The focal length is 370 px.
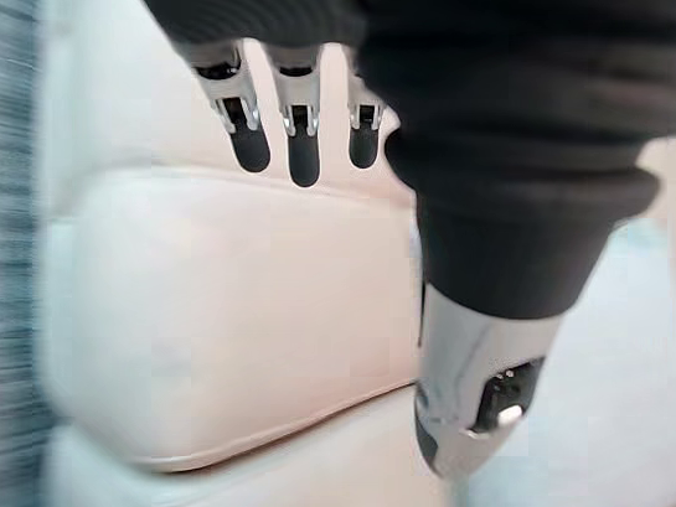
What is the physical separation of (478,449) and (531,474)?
348 millimetres

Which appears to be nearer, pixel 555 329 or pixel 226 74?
pixel 555 329

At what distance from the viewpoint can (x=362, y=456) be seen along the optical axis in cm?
32.5

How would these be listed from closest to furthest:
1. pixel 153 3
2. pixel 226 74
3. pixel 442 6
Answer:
pixel 442 6 < pixel 153 3 < pixel 226 74

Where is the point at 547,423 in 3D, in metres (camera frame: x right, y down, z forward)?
(0.201, 0.162, 0.351)

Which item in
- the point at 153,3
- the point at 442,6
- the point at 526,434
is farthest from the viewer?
the point at 526,434

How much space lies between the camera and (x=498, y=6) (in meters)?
0.04

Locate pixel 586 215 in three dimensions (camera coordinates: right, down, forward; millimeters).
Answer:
(33, -5, 49)

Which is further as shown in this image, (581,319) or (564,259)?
(581,319)

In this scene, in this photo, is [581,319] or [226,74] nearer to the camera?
[226,74]

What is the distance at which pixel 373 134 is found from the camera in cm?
15.9

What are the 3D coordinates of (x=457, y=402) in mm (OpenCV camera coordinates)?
(23, 29, 73)

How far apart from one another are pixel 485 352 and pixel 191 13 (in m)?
0.08

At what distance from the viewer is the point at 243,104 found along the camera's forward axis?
0.13 metres

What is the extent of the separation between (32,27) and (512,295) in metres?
0.75

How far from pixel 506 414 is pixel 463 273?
3.4 centimetres

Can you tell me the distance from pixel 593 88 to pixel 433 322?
43 mm

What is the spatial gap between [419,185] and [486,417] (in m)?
0.05

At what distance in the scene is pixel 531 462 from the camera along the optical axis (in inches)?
13.71

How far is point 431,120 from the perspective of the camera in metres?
0.05

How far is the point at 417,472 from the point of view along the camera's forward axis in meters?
0.37

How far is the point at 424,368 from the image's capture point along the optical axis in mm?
78

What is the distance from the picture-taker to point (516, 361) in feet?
0.20
